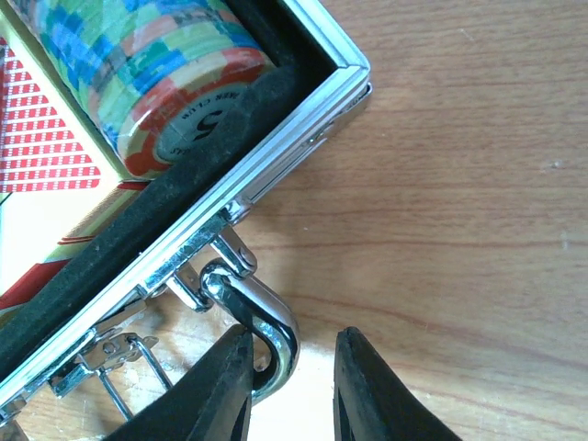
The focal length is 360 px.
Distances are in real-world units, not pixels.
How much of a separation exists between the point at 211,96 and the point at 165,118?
1.0 centimetres

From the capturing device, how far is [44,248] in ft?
0.300

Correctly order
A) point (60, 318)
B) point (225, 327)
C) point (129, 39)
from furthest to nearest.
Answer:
point (225, 327) > point (60, 318) > point (129, 39)

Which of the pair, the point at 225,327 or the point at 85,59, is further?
the point at 225,327

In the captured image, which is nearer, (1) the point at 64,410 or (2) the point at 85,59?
(2) the point at 85,59

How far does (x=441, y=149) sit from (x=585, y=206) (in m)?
0.038

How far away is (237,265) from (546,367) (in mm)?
86

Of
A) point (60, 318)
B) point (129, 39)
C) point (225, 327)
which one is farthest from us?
point (225, 327)

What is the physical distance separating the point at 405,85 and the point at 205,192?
0.060 m

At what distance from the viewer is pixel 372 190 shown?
100 millimetres

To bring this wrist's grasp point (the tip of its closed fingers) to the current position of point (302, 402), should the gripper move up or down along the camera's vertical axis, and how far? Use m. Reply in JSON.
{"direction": "down", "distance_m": 0.024}

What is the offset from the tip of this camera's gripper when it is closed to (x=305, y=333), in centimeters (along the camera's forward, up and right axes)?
(1.3, -0.2, 0.2)

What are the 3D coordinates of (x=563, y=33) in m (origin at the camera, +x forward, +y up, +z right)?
(0.087, 0.045, 0.066)

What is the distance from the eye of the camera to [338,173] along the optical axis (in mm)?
102

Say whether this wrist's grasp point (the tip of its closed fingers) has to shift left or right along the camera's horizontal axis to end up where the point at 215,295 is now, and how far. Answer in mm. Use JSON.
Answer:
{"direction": "left", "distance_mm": 20}

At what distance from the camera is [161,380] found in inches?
4.53

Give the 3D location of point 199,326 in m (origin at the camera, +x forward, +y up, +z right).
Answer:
(0.116, -0.035, -0.030)

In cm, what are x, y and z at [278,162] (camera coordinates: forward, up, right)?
(7.6, 1.2, -0.3)

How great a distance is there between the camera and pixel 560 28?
0.284 ft

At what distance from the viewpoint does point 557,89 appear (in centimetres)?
8.8

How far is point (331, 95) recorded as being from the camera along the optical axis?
68 mm

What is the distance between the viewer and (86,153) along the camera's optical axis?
86mm

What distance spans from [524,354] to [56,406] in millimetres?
159

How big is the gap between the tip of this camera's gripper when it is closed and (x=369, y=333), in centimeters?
2.2

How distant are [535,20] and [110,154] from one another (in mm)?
109

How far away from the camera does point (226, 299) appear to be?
83 mm
